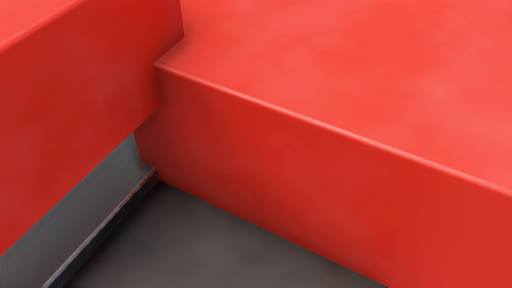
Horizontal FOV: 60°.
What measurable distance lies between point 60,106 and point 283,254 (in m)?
0.121

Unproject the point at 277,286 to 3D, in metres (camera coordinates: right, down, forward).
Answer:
(0.010, 0.065, 0.200)

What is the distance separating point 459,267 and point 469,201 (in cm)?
3.7

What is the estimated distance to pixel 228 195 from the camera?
217 mm

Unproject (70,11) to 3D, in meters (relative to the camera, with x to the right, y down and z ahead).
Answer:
(-0.056, -0.040, 0.134)

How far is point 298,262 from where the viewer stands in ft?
0.684

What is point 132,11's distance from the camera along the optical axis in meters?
0.158

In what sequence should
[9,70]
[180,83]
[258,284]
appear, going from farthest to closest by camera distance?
[258,284] > [180,83] > [9,70]

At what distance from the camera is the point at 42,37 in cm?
12.8

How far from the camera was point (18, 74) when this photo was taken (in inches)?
4.95

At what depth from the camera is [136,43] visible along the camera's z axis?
166 mm

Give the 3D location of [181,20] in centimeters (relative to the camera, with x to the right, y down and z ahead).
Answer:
(-3.2, -5.2, 18.7)

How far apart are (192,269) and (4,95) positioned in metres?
0.117

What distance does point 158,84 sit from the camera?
0.187 m

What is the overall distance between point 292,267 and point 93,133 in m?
0.108

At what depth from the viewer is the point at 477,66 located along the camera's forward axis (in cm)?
18.0

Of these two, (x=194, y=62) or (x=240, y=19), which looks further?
(x=240, y=19)

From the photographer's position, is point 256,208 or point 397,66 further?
point 256,208

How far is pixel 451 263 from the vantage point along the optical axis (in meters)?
0.169

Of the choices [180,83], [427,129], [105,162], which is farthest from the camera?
[105,162]

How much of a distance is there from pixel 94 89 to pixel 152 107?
3.8 cm

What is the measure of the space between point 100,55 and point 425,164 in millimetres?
116

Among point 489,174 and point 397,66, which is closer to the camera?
point 489,174
